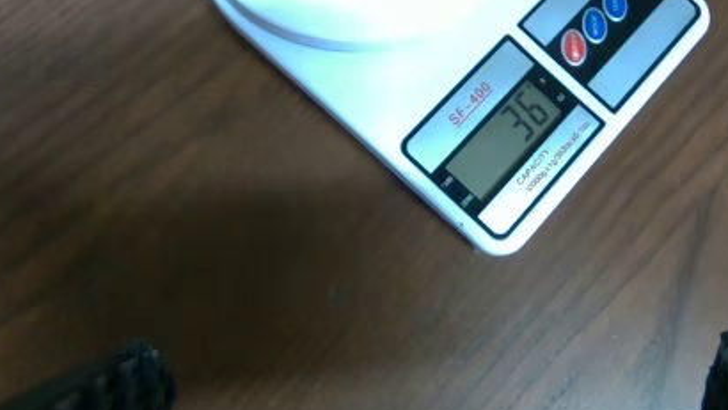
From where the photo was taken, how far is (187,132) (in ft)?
0.843

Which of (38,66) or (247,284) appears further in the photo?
(38,66)

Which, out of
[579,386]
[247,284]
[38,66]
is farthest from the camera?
[38,66]

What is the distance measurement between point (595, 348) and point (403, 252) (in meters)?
0.085

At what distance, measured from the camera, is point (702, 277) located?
0.729 ft

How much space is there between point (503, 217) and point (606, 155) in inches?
2.33

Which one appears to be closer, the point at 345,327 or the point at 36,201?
the point at 345,327

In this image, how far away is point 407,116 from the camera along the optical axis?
0.745 feet

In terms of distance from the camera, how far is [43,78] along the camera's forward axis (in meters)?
0.269

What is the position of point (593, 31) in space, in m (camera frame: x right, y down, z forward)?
(0.097, -0.074, 0.231)

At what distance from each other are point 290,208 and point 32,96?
4.91 inches

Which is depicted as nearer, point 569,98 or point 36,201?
point 569,98

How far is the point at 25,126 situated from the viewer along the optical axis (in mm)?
265

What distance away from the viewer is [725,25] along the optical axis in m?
0.245

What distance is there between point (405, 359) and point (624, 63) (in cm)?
15.2

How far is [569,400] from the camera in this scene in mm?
218

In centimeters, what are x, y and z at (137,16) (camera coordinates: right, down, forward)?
(-10.2, -8.6, 27.2)

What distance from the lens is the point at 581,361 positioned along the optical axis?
0.723ft

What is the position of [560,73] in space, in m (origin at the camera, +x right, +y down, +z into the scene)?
(0.081, -0.054, 0.228)

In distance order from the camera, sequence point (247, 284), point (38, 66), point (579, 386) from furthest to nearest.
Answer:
1. point (38, 66)
2. point (247, 284)
3. point (579, 386)

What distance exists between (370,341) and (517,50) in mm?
132

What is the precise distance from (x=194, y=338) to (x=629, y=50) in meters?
0.213

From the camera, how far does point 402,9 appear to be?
0.232 metres
